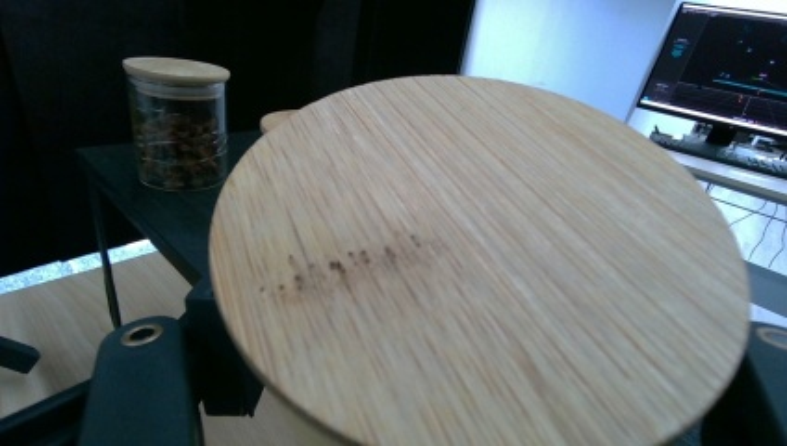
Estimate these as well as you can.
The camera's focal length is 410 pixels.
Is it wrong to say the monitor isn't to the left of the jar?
no

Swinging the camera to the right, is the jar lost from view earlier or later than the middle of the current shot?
earlier

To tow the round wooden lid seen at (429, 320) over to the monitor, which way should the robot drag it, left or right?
right

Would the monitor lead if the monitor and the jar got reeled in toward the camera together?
no

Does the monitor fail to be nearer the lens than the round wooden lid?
yes

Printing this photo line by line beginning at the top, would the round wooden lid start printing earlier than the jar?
no

